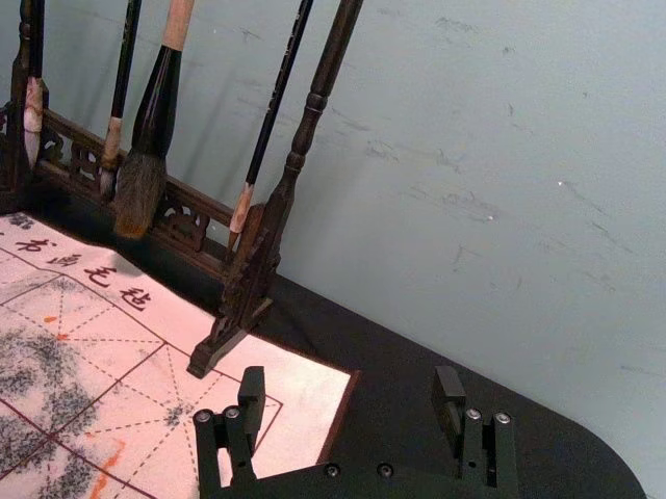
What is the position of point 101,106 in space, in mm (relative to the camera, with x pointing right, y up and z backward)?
(-259, 162, -460)

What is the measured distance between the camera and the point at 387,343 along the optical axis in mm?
400

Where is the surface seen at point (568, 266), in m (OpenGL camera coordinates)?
(0.215, -0.015, -0.368)

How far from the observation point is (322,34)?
1.215 ft

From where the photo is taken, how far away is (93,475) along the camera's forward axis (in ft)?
0.706

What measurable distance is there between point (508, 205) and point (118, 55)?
427 millimetres

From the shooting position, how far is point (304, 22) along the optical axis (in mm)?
235

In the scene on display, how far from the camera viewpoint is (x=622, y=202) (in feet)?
1.119

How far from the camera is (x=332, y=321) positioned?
0.405 meters

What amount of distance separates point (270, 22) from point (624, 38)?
0.958 ft

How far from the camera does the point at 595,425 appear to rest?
0.404 meters

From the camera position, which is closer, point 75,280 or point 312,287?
point 75,280

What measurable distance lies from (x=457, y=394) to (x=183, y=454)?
17.7 cm

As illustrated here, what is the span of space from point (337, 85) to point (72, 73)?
1.023 ft

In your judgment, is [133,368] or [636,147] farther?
[636,147]

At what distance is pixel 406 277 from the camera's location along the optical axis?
411mm

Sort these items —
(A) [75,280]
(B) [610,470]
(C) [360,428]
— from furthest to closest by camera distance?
(B) [610,470]
(A) [75,280]
(C) [360,428]

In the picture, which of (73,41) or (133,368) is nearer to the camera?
(133,368)

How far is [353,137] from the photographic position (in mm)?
386

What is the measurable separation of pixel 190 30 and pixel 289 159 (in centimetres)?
23.2

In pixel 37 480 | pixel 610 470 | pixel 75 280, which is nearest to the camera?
pixel 37 480

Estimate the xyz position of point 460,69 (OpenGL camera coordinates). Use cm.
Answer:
(11.0, 15.3, -34.4)

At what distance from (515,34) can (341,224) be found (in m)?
0.220
